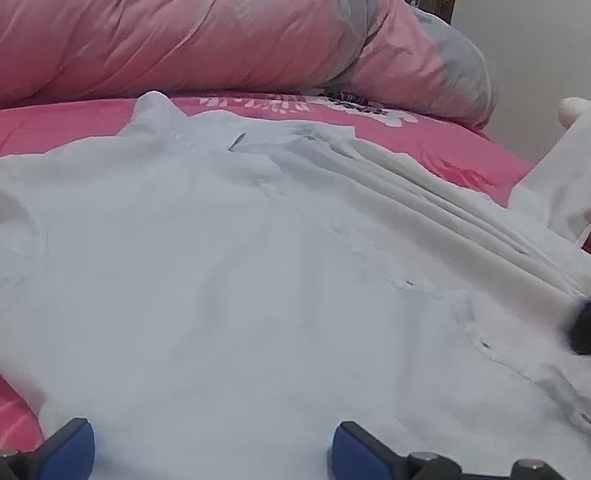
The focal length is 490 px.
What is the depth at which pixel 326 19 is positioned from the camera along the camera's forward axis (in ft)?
2.196

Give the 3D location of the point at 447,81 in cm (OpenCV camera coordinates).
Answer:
(29.8, -30.7, 88.2)

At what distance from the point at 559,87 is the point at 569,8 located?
0.291 m

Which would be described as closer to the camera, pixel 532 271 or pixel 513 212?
pixel 532 271

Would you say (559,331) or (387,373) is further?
(559,331)

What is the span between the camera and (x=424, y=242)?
0.321 m

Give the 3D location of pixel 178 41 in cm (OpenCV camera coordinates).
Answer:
(-12.7, -23.7, 53.2)

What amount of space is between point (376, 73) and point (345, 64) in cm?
6.9

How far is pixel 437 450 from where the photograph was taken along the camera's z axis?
159 millimetres

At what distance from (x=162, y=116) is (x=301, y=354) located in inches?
11.08

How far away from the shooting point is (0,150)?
13.81 inches

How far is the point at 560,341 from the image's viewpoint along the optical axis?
247mm

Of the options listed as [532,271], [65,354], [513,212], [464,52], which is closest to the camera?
[65,354]

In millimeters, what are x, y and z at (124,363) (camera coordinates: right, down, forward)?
(-61, 43, 163)

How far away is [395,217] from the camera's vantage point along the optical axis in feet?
1.121

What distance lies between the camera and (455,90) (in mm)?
900

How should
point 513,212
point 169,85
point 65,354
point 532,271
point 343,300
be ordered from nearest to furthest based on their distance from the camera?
1. point 65,354
2. point 343,300
3. point 532,271
4. point 513,212
5. point 169,85

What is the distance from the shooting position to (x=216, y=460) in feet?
0.445

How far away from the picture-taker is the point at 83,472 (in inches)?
4.35

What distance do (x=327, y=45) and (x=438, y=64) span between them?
0.913 ft

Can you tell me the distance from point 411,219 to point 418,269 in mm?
61

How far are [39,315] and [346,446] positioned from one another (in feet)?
0.409

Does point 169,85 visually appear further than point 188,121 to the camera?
Yes
